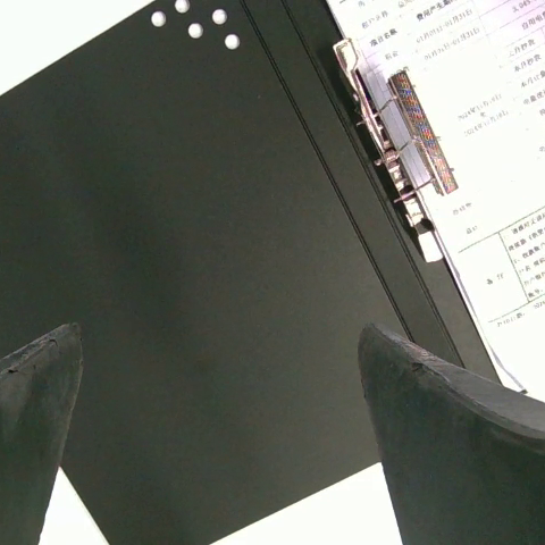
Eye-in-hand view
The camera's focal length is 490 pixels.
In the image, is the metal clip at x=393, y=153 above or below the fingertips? Above.
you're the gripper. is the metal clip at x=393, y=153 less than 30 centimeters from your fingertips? Yes.
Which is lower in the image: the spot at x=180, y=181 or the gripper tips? The gripper tips.
